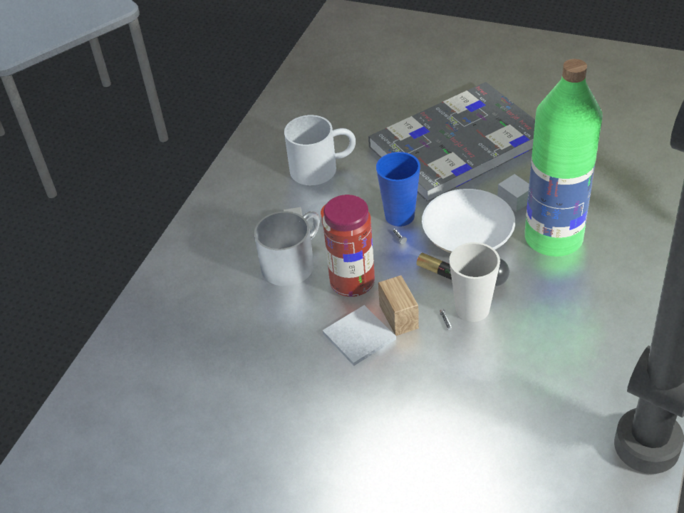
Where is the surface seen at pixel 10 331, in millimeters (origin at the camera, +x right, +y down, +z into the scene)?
(-853, 193, 2497)

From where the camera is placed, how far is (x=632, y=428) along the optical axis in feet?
3.89

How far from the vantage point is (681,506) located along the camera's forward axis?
203.1cm

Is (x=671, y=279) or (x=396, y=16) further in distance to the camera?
(x=396, y=16)

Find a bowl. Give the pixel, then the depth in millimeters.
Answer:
(468,219), 1506 millimeters

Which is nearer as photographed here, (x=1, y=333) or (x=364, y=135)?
(x=364, y=135)

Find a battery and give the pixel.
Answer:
(434, 265)

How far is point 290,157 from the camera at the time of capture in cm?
157.1

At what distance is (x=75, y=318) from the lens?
251.1cm

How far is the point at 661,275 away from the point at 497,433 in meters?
0.37

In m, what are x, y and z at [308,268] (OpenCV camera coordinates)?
(-0.049, 0.019, 1.443)

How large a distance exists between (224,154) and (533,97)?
550 millimetres

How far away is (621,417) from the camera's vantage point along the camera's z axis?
120.7 cm

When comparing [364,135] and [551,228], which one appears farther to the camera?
[364,135]

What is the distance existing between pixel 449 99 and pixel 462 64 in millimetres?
140

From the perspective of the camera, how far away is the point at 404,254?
57.89 inches

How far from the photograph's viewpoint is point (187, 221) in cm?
155.2

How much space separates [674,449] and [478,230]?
0.46 metres

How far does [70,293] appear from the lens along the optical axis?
257.4 cm
